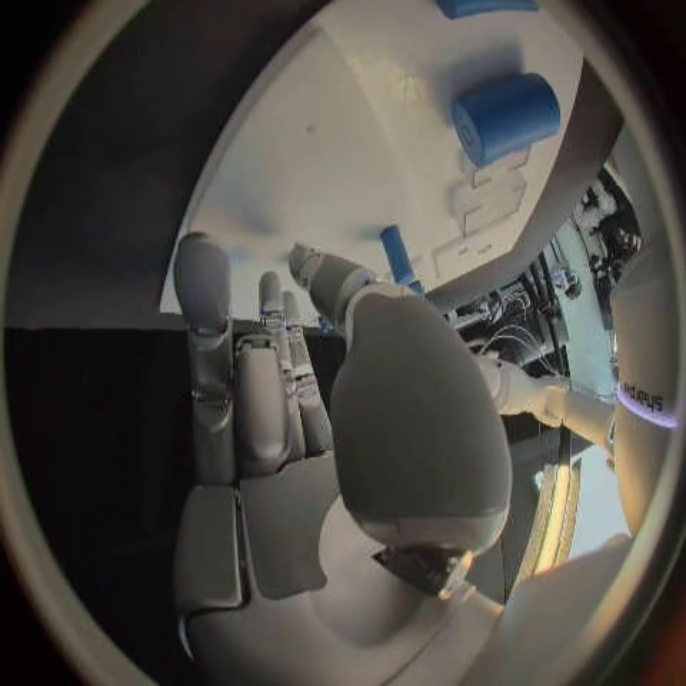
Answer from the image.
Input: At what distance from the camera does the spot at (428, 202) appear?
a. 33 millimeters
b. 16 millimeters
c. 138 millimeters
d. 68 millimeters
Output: c
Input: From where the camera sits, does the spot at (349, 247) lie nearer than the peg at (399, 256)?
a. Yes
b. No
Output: b
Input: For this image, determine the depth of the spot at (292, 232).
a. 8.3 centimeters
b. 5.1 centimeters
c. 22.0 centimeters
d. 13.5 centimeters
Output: d
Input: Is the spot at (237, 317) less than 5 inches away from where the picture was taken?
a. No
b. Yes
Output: a
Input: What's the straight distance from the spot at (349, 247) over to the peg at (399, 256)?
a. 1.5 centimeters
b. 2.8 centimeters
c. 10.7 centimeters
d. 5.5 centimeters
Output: d
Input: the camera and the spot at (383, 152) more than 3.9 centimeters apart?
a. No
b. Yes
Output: b
